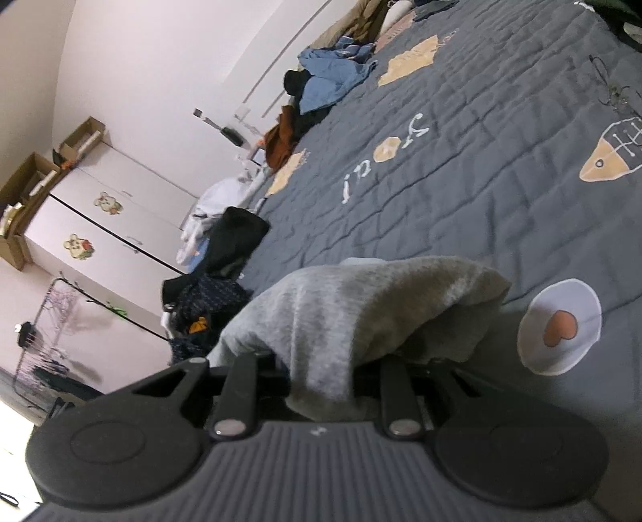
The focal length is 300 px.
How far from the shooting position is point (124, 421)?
0.159 feet

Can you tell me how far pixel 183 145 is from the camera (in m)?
2.106

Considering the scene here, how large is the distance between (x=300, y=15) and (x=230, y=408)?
1.784 meters

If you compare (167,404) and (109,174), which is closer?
(167,404)

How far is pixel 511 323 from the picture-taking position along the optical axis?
0.182m

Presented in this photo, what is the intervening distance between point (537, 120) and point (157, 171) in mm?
2827

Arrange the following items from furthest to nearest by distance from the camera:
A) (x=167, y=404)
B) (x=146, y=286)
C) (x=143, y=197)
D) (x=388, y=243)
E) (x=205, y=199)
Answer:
(x=143, y=197)
(x=146, y=286)
(x=205, y=199)
(x=388, y=243)
(x=167, y=404)

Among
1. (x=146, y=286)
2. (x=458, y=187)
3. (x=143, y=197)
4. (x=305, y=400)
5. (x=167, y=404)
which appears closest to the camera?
(x=167, y=404)

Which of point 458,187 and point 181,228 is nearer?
point 458,187

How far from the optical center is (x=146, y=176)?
2.279 metres

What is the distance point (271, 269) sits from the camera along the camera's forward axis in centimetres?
59.9

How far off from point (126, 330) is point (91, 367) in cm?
47.1

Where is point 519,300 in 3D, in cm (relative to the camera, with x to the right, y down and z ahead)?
(15.1, 2.3, 18.5)

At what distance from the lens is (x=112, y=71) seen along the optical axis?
1487mm

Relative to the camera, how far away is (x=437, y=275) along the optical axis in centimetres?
9.9

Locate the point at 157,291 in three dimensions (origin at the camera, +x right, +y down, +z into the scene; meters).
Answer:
(-1.204, 0.171, 2.013)

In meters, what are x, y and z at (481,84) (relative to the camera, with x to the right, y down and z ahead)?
(0.233, -0.262, 0.318)

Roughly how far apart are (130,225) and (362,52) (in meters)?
2.054

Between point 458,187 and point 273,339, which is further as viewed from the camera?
point 458,187

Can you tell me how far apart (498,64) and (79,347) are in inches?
111.15

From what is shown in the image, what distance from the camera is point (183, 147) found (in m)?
2.130

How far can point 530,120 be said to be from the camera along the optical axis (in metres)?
0.228

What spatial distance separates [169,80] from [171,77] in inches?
1.28
